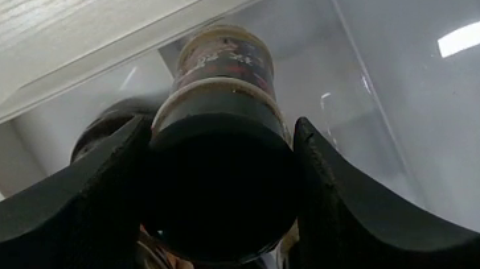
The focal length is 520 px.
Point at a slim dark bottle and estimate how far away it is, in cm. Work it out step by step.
Position in the image: (222, 143)
Opposite edges: (150, 143), (288, 143)
Size in the image = 288 - 150 = 138 px
Physical size: about 3.2 cm
Distance from the camera = focal length * physical size / size in the image = 520 * 3.2 / 138 = 12.1 cm
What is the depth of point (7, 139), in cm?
27.0
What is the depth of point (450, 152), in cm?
28.2
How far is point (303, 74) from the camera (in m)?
0.268
